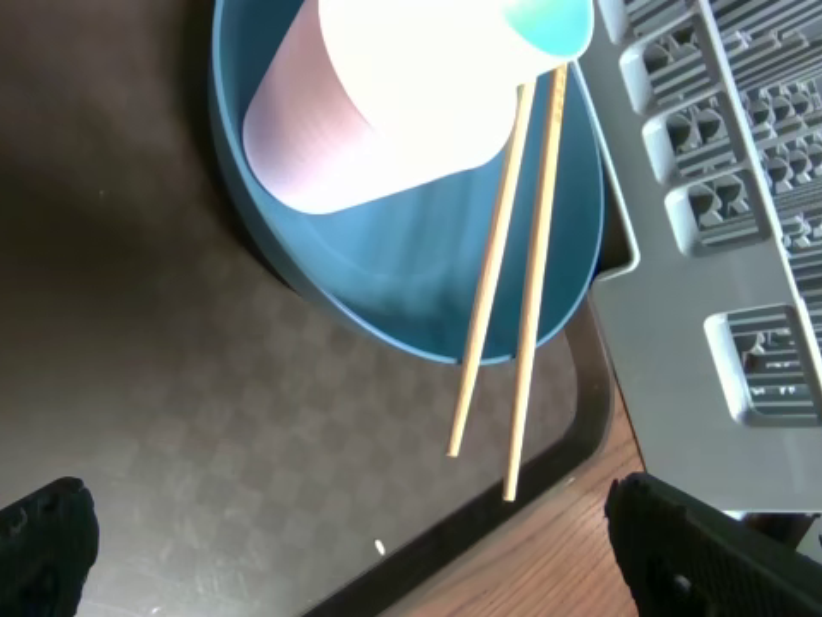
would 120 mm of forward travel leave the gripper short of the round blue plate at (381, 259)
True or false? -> true
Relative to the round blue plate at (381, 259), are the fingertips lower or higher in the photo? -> lower
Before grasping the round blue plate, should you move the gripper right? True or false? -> true
